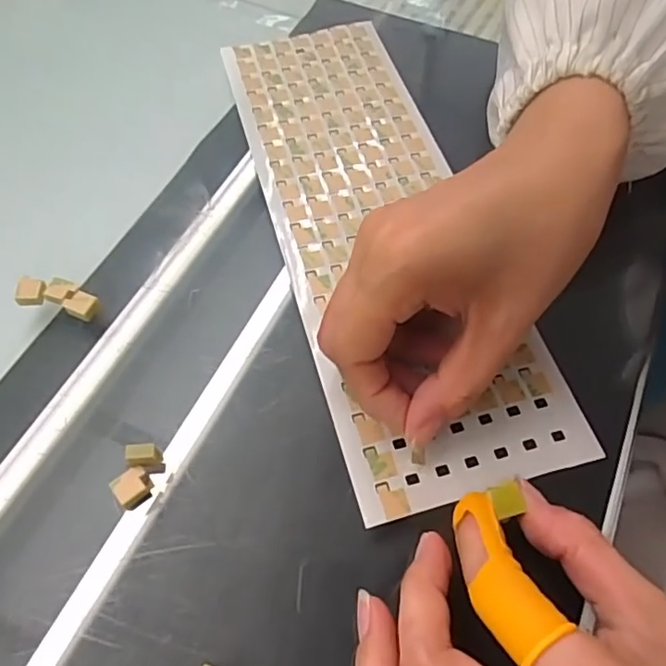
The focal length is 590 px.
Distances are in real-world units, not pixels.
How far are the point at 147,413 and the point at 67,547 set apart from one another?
25.2 centimetres

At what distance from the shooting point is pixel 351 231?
11.05 inches

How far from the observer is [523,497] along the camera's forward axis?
0.659ft

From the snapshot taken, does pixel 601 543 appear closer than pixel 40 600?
Yes

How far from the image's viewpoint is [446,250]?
0.602 ft

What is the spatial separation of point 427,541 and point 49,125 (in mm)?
1196

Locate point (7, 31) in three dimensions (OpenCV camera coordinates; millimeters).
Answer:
(-515, -477, 930)

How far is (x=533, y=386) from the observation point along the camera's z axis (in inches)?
9.42

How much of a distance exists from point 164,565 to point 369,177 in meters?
0.201

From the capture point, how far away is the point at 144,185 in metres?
1.318

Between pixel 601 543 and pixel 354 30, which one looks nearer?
pixel 601 543

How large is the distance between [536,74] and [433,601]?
20.0 centimetres

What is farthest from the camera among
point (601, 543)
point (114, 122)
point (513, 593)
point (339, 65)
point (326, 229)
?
point (114, 122)

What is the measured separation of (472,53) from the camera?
14.41 inches

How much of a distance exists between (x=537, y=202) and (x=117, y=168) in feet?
4.080

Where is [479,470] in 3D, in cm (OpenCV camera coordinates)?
(5.5, 5.2, 22.2)

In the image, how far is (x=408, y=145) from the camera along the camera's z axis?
0.311m

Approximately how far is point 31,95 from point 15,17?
0.580ft

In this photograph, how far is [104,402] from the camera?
1039 millimetres

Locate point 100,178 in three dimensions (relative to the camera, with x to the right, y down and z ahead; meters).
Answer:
(-0.502, -0.332, 1.268)

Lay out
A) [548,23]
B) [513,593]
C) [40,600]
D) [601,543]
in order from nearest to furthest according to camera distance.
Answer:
[513,593] → [601,543] → [548,23] → [40,600]

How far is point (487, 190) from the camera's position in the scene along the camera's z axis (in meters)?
0.194
